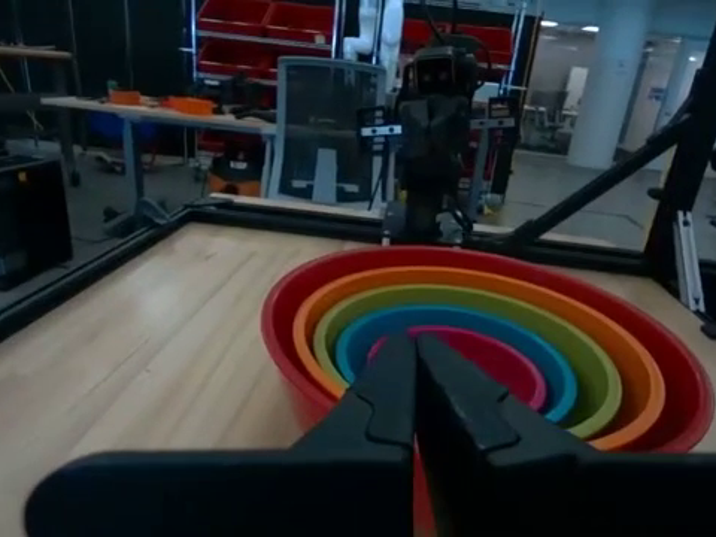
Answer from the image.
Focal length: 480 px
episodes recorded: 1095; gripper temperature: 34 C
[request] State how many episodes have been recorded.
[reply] 1095 episodes
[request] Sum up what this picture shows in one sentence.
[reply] A dark gripper is positioned at a set of nested, brightly coloured bowls on a light wooden work surface, with a robot arm and a workshop-like room behind.
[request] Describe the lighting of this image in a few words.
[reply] Dim, with a cool bluish tint
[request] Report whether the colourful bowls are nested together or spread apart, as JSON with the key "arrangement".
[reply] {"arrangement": "nested together"}
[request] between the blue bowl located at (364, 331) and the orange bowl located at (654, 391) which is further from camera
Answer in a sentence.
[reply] The blue bowl is more distant.
